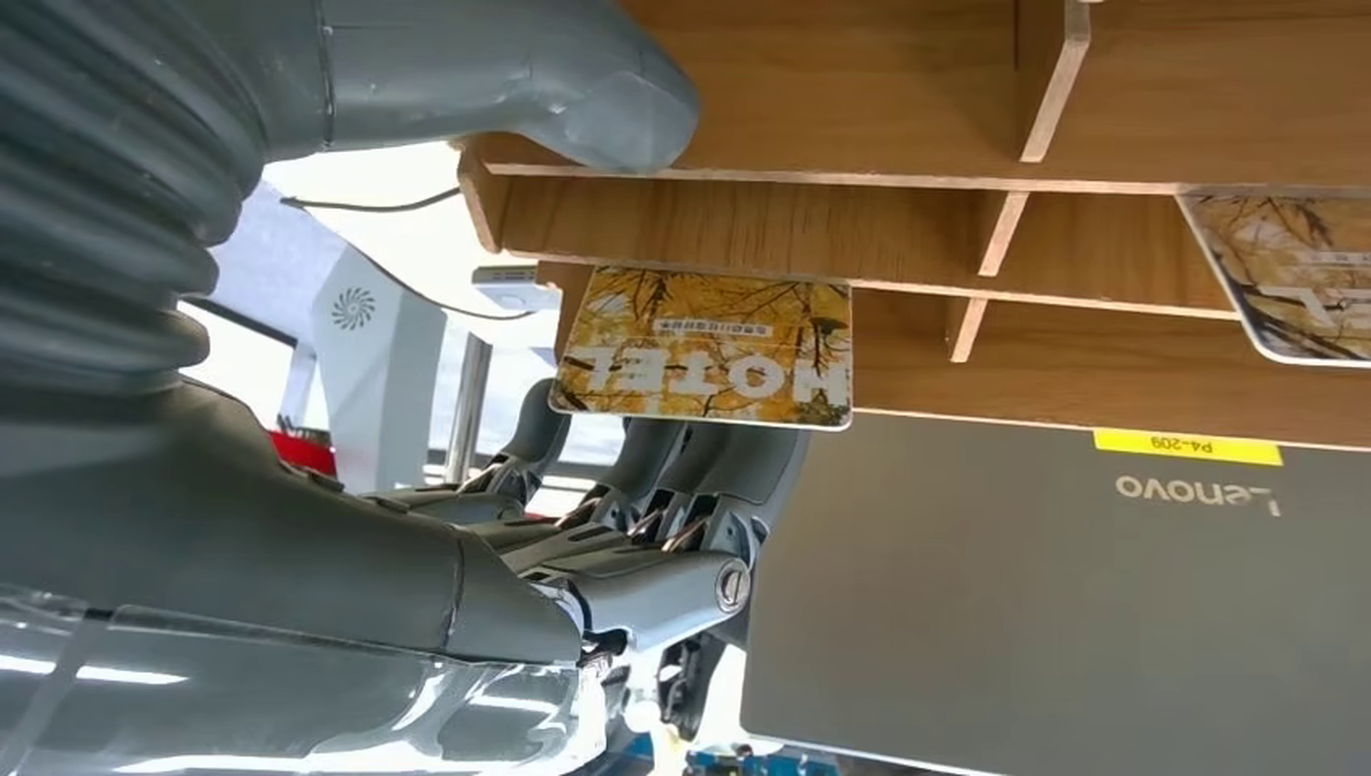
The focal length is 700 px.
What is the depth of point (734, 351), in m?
0.138
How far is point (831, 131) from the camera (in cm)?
13.3
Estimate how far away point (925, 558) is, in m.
0.309
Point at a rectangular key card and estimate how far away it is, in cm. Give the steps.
Position in the image: (708, 348)
Edge pixels: (570, 337), (852, 357)
Size in pixels = √((852 − 570)² + (357 − 337)²) = 283 px
Actual size ≈ 5.7 cm
Distance from the camera = focal length × actual size / size in pixels = 700 × 5.7 / 283 = 14.1 cm
